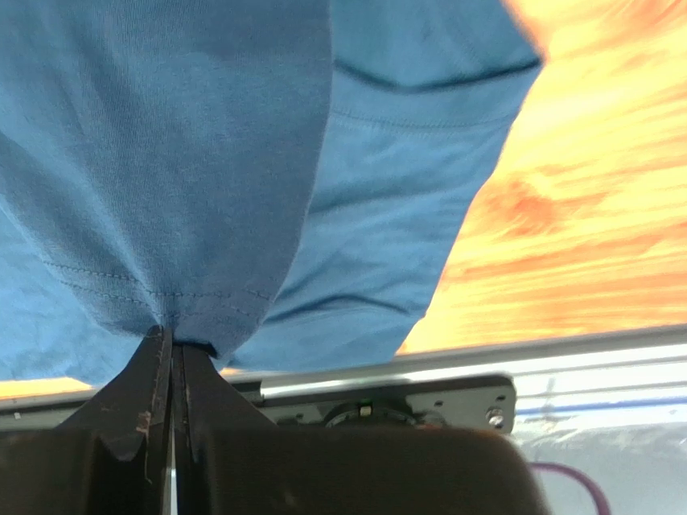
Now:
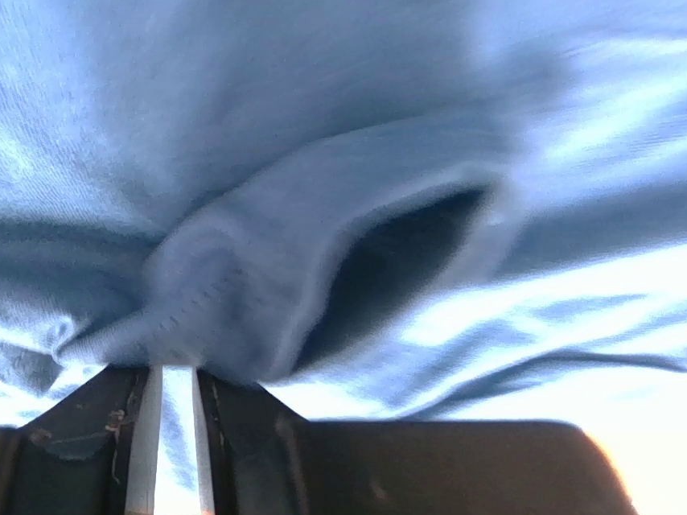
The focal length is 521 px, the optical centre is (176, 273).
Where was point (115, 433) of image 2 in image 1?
on the gripper
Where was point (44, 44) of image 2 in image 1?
out of view
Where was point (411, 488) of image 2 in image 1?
on the gripper
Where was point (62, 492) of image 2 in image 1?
on the gripper
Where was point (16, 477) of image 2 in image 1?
on the gripper
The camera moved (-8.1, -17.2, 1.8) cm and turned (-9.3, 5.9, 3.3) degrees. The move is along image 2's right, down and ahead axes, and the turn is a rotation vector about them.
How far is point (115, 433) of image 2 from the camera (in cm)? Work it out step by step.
Same point in image 1: it moves with the camera, so can't triangulate
Depth by eye ~ 7.3 cm
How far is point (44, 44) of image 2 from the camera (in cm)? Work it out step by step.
Same point in image 1: out of view, so can't triangulate
Depth by eye ~ 8.0 cm
